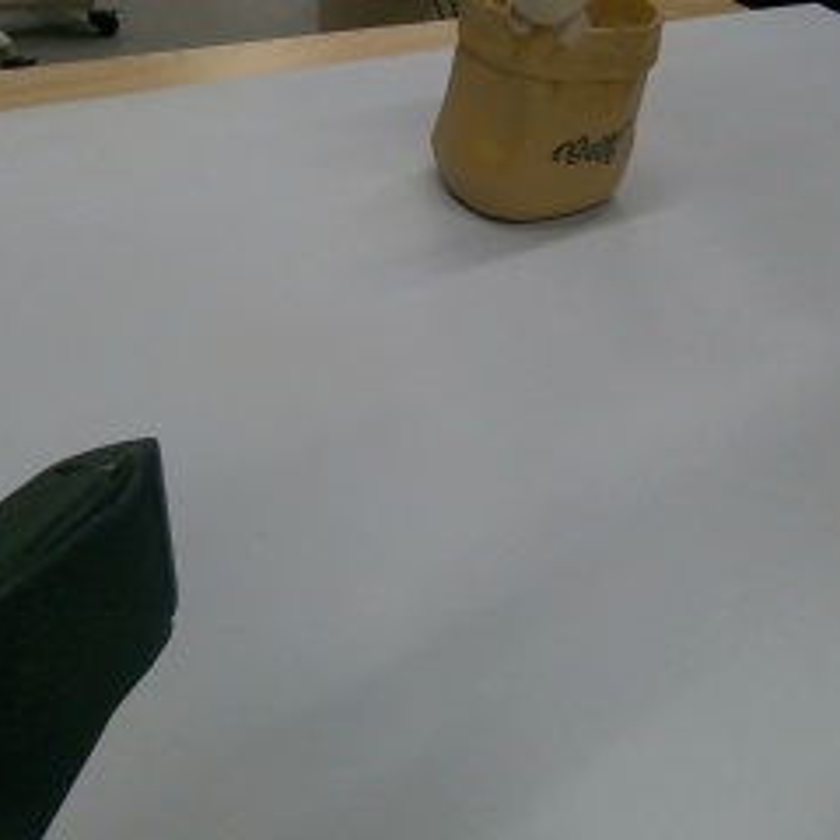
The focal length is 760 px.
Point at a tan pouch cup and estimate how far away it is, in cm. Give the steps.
Pixel: (533, 127)
Edges: (442, 110), (638, 110)
Span in the image = 638 − 442 = 196 px
True span ≈ 7.8 cm
Distance = focal length × true span ÷ span in the image = 760 × 7.8 ÷ 196 = 30.2 cm
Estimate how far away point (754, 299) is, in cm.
29.9
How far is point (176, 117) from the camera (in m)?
0.349
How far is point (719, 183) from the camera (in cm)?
36.7
